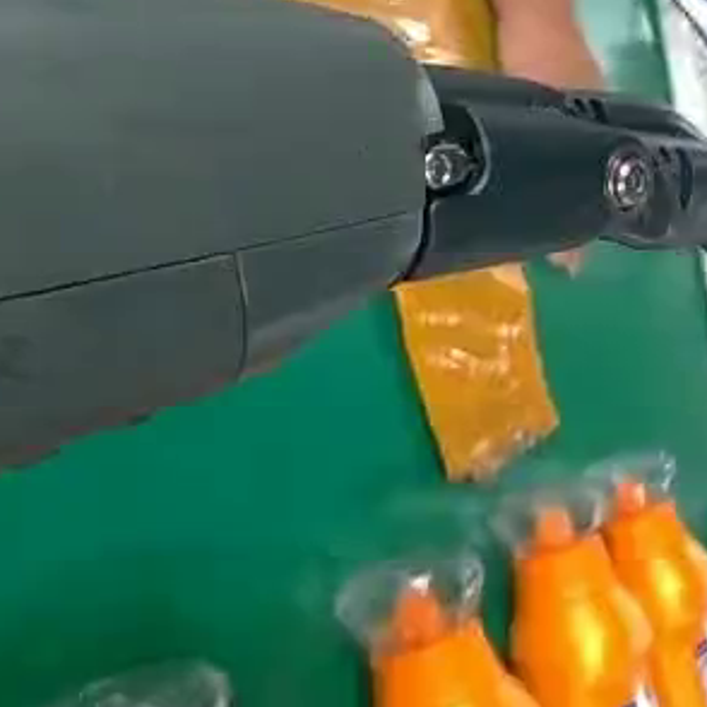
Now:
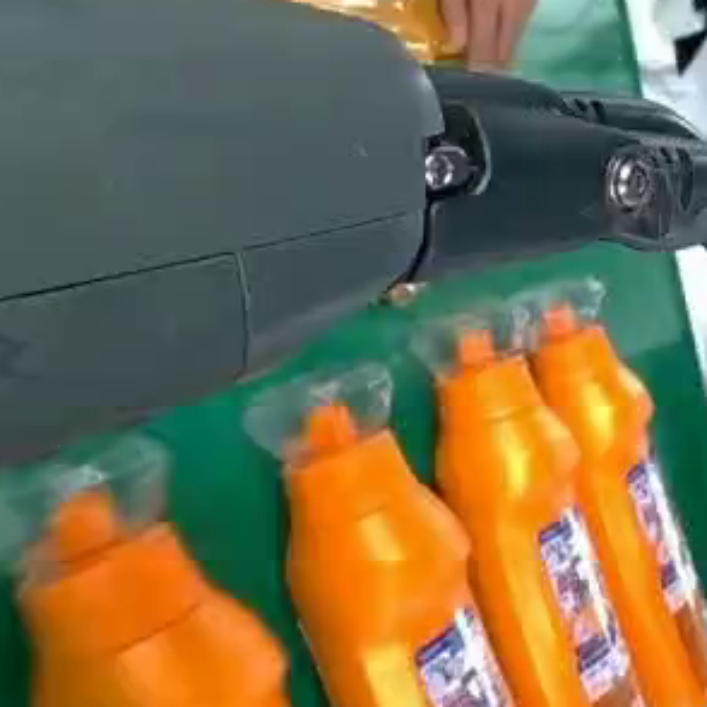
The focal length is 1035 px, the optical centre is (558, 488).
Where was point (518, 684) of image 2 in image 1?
out of view
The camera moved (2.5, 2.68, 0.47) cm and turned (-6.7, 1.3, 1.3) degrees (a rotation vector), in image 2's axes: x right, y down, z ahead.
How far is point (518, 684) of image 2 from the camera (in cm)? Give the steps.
In image 1: out of view, so can't triangulate
Estimated depth ≈ 47.7 cm
